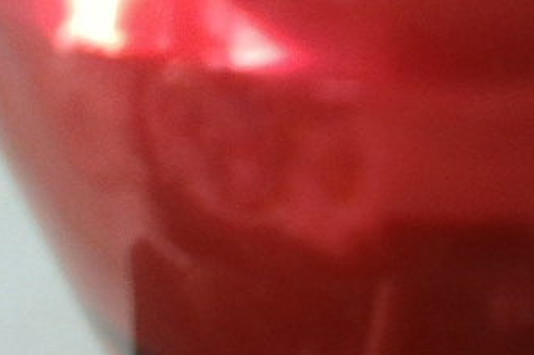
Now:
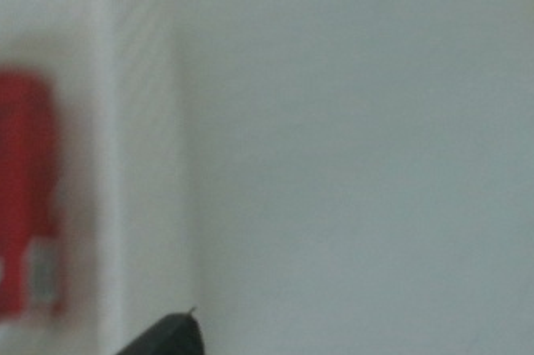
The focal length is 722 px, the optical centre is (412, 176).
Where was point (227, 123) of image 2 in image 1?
out of view
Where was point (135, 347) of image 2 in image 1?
on the gripper
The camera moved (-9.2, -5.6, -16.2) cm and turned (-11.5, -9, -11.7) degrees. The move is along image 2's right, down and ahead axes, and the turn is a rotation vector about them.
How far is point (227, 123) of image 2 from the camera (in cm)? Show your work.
Match in image 1: out of view, so can't triangulate
Depth by eye ≈ 46.6 cm
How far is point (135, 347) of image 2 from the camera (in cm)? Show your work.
Match in image 1: it moves with the camera, so can't triangulate
Depth by eye ≈ 9.9 cm
